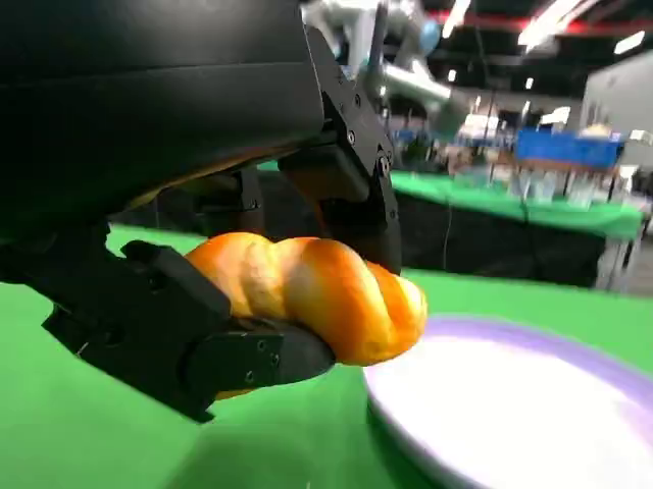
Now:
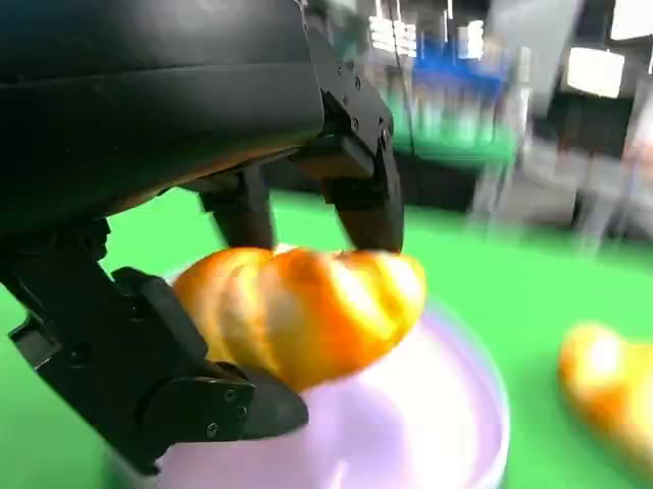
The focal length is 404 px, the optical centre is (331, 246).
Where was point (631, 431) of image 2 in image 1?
out of view
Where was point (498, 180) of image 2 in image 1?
[625, 250]
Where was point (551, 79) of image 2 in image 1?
out of view
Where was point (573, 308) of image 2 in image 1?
out of view
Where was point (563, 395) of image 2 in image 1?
out of view
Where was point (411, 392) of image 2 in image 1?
[629, 440]
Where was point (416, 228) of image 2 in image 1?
[562, 300]
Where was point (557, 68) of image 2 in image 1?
out of view
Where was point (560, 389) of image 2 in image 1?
out of view
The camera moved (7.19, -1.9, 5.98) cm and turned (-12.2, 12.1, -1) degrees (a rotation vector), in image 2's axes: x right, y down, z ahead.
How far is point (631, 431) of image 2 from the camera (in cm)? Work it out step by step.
In image 1: out of view, so can't triangulate
Depth by eye ≈ 19.6 cm
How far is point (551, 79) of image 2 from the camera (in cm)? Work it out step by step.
In image 1: out of view, so can't triangulate
Depth by eye ≈ 114.6 cm
